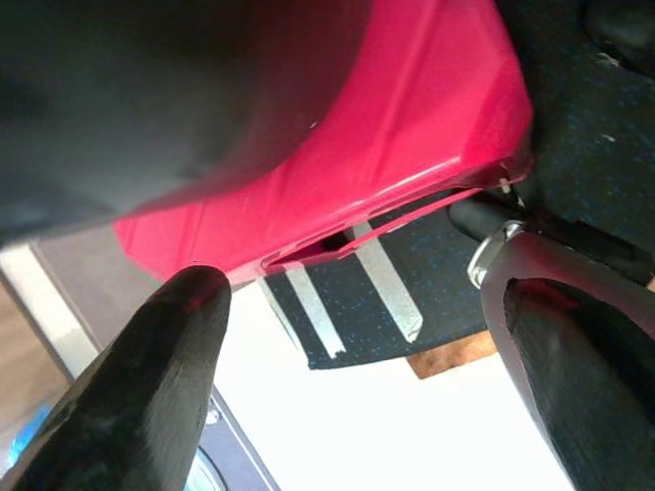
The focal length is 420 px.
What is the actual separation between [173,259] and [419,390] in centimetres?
51.6

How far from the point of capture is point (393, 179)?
0.653 ft

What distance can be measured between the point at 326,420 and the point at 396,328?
23.2 cm

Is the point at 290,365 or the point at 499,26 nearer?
the point at 499,26

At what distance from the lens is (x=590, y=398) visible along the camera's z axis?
6.9 centimetres

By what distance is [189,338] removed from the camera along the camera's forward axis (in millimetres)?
70

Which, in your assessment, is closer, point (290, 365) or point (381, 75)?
point (381, 75)

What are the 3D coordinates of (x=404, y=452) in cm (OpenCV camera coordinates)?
(12.9, 35.9, 71.4)

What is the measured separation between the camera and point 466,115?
181 millimetres

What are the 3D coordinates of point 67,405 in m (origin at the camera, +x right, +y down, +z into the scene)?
(-0.036, 0.022, 0.057)

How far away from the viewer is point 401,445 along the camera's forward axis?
71.2 cm

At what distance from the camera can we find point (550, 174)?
1.801 feet

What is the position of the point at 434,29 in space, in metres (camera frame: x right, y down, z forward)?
(0.046, -0.095, 0.181)

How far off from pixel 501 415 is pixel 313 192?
1.906ft

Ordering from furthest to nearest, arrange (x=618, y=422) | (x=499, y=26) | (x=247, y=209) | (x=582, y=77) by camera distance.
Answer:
(x=582, y=77)
(x=247, y=209)
(x=499, y=26)
(x=618, y=422)

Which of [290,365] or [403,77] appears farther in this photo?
[290,365]

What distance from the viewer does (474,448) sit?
0.672 meters

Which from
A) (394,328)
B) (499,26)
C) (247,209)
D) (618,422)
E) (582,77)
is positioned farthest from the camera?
(394,328)

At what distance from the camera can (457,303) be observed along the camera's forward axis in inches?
24.94

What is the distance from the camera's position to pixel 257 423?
2.711 feet

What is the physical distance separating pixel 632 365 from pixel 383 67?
167 millimetres

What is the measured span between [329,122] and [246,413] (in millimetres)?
758

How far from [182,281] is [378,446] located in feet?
2.441
